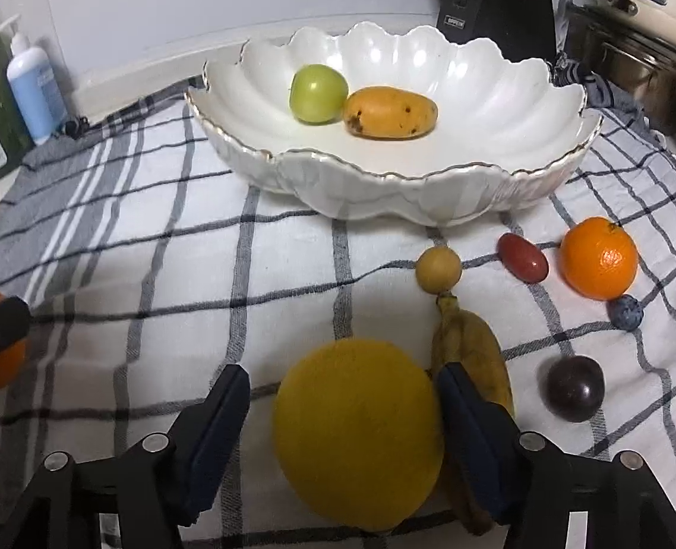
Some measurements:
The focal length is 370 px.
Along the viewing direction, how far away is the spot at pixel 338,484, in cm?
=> I'd estimate 8.7 centimeters.
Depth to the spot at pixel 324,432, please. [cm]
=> I'd estimate 9.2 centimeters.
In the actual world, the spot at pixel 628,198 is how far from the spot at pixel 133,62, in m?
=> ~0.573 meters
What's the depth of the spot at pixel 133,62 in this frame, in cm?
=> It's 36.7 centimeters away.
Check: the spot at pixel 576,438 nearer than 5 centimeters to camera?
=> Nope
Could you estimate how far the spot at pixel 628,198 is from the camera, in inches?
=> Approximately 9.1 inches.
